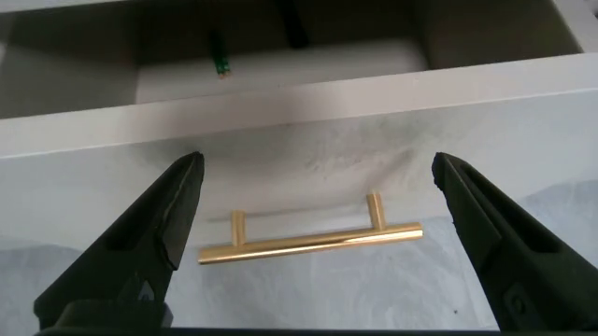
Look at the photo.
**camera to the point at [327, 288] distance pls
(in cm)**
Approximately 66.5 cm.

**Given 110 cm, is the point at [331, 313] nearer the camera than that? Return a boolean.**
True

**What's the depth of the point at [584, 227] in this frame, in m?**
Roughly 0.701 m from the viewpoint.

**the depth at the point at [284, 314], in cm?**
Its depth is about 65.1 cm.

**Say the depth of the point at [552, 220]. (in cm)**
Its depth is about 71.2 cm.

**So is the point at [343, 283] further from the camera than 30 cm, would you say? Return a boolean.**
True

